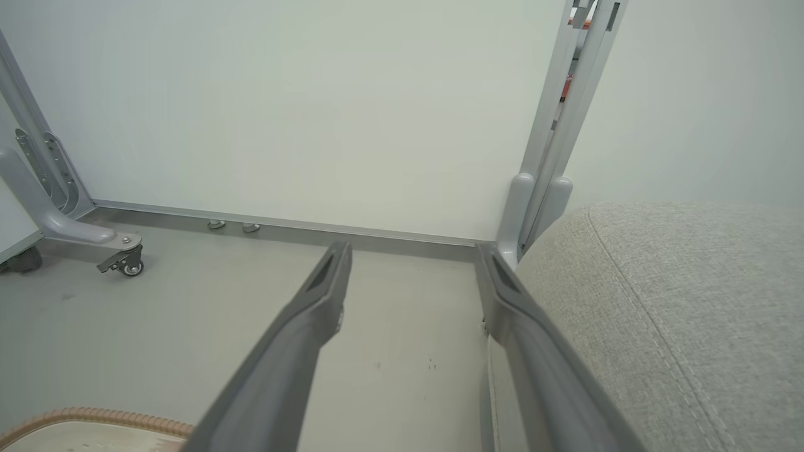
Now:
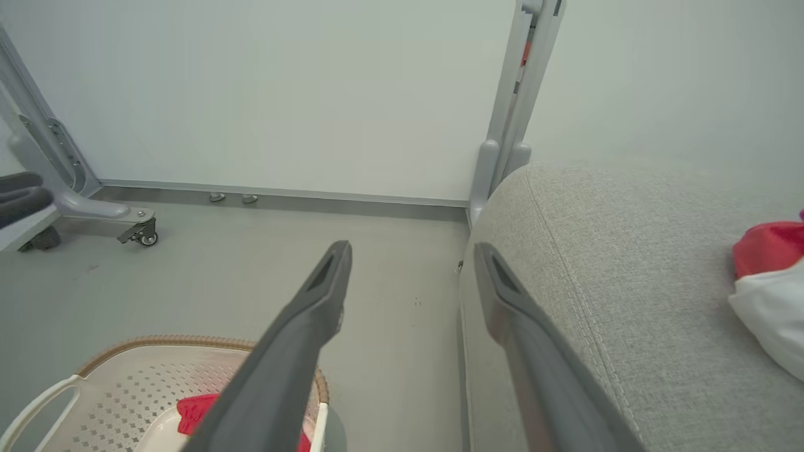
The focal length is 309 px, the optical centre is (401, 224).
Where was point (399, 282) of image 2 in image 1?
[412, 338]
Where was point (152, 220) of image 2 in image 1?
[138, 247]
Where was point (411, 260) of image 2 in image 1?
[426, 310]
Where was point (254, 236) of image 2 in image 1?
[250, 271]
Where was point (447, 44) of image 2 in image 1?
[479, 63]
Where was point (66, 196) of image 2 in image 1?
[51, 217]
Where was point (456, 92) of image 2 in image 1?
[487, 118]
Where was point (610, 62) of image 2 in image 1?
[670, 88]
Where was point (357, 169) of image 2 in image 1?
[369, 201]
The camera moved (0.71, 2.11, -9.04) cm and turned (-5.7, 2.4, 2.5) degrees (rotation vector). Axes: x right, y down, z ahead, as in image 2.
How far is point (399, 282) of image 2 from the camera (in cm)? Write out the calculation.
Match in image 1: (412, 338)
Lens distortion: small
Corrected for the turn = (412, 338) rotated by (5.7, -2.4, -2.5) degrees = (403, 304)
Parallax in y = 304 - 282 = 22 px
Pixels from centre = 304 - 224 = 80 px
Depth = (focal length * move down - pixels from centre * move ahead) / parallax = (309 * 2.11 - 80 * (-9.04)) / 22 = (651.99 - (-723.2)) / 22 = 1375.19 / 22 = 62.5 cm
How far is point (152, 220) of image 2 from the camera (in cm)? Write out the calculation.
Match in image 1: (138, 247)
Lens distortion: too large to triangulate
Estimated depth ~ 65.2 cm
